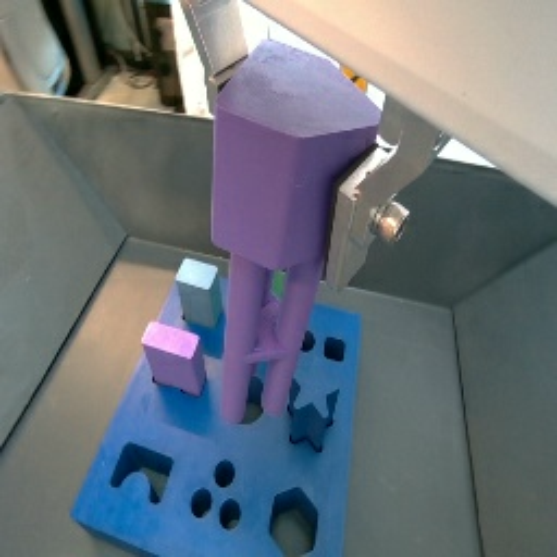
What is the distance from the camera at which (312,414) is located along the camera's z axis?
29.4 centimetres

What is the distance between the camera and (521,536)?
29.8cm

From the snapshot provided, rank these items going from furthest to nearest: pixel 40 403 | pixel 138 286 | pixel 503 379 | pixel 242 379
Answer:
1. pixel 138 286
2. pixel 40 403
3. pixel 503 379
4. pixel 242 379

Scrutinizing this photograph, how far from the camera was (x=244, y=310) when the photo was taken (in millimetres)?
153

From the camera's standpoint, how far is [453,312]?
46.0 centimetres

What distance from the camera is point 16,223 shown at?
430 mm

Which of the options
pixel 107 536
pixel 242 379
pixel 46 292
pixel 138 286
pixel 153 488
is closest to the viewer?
pixel 242 379

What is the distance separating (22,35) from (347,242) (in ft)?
5.548

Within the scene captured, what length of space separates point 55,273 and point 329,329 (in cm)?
36.1

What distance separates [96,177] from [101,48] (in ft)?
7.923

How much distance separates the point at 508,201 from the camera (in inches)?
15.29

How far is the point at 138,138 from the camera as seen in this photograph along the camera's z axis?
1.527 feet

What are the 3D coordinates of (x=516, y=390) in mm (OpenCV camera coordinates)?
(256, 88, 352)

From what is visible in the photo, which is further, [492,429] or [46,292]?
[46,292]

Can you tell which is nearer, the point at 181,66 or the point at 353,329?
the point at 353,329

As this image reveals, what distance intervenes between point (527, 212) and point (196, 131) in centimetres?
40.6

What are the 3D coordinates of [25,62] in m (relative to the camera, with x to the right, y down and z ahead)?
(-0.956, -0.629, 1.302)

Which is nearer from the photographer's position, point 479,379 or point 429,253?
point 479,379

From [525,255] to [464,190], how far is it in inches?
3.98

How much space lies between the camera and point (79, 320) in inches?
17.82

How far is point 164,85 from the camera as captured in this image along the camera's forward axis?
2.210m

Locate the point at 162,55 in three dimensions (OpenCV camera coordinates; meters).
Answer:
(-0.688, -1.047, 2.107)

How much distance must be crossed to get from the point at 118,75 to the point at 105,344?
2.519 m
